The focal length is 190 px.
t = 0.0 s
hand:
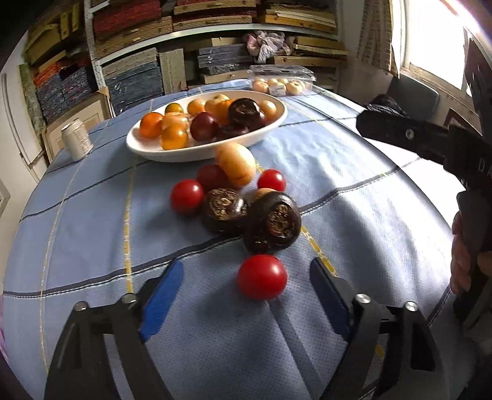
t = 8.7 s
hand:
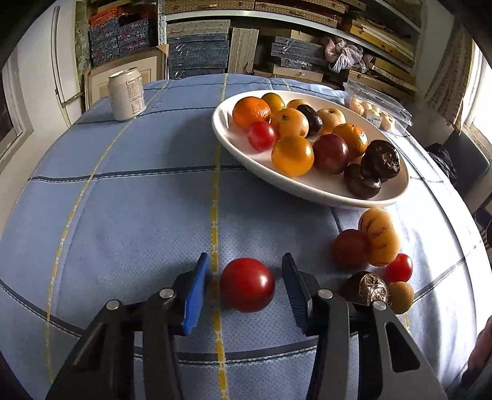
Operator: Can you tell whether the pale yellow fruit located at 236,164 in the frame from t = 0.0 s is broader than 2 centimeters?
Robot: yes
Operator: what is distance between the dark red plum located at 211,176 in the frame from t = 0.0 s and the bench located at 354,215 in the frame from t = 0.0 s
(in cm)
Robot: I'd say 14.2 centimeters.
